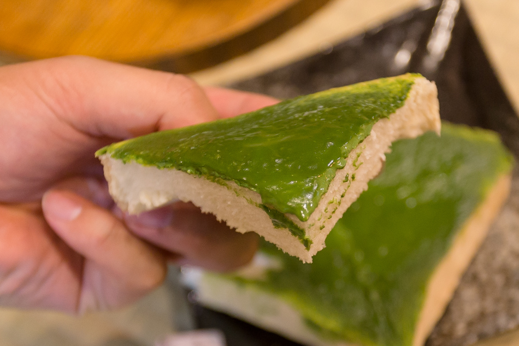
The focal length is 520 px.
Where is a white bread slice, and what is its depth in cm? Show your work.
Location: (247, 203)
Edge pixels: (124, 208), (438, 132)
Size in pixels = sqrt((438 - 124)**2 + (208 - 132)**2) = 323 px
True size ~ 9.5 cm
Depth = focal length * true size / size in pixels = 520 * 9.5 / 323 = 15.3 cm
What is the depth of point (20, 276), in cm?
20.0
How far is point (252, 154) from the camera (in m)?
0.134
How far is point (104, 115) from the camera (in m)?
0.179
